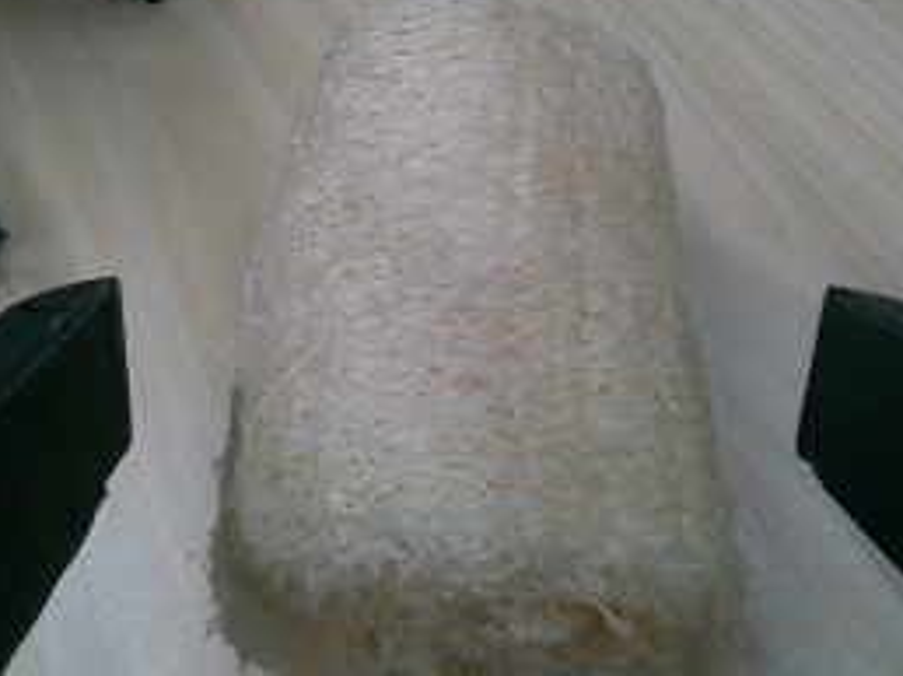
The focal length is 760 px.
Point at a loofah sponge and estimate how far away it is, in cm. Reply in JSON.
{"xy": [477, 345], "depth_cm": 7.9}
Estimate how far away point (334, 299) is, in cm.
8.8
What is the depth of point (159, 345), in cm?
15.3
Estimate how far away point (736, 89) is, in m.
0.17
